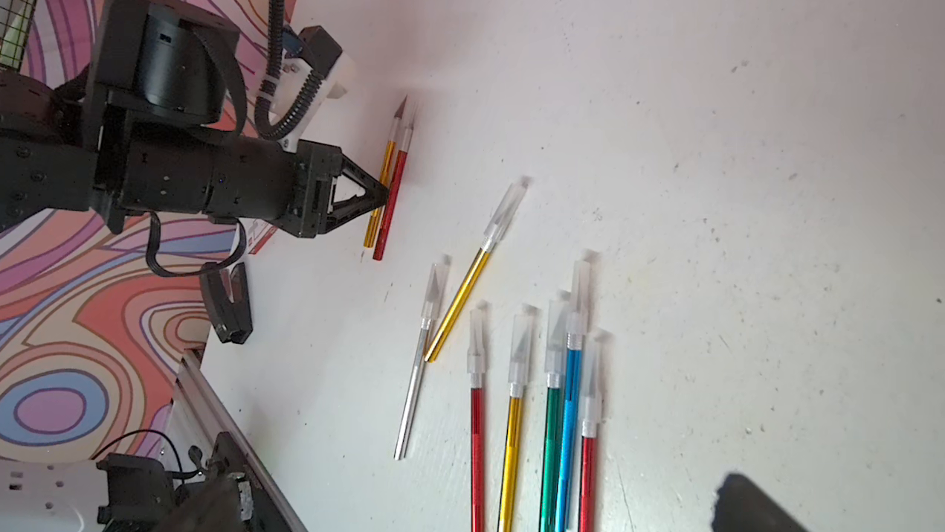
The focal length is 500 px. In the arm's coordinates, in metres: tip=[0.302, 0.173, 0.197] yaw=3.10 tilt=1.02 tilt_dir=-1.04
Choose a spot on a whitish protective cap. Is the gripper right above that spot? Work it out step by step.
Whitish protective cap: at (477, 315)
Where the gripper would land: (755, 451)
Error right in the image ≈ -0.170 m
Error up in the image ≈ 0.075 m
Image right, in the arm's axes = (cos(yaw), sin(yaw)) = (cos(3.10), sin(3.10)) = (-0.999, 0.042)
Image up, in the arm's axes = (-sin(yaw), cos(yaw)) = (-0.042, -0.999)
Move = error right · image right + error up · image up = -0.170 · (-0.999, 0.042) + 0.075 · (-0.042, -0.999) = (0.167, -0.082) m
New position = tip + move = (0.302, 0.173) + (0.167, -0.082) = (0.469, 0.091) m
Distance to move = √(0.167² + (-0.082)²) = 0.186 m
Lined up (within 0.02 m)? 0.186 ≥ 0.02, so no
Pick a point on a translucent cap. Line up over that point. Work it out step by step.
Translucent cap: at (502, 218)
Where the gripper would land: (755, 451)
Error right in the image ≈ -0.145 m
Error up in the image ≈ 0.136 m
Image right, in the arm's axes = (cos(yaw), sin(yaw)) = (cos(3.10), sin(3.10)) = (-0.999, 0.042)
Image up, in the arm's axes = (-sin(yaw), cos(yaw)) = (-0.042, -0.999)
Move = error right · image right + error up · image up = -0.145 · (-0.999, 0.042) + 0.136 · (-0.042, -0.999) = (0.139, -0.142) m
New position = tip + move = (0.302, 0.173) + (0.139, -0.142) = (0.441, 0.031) m
Distance to move = √(0.139² + (-0.142)²) = 0.199 m
Lined up before moving (within 0.02 m)? 0.199 ≥ 0.02, so no
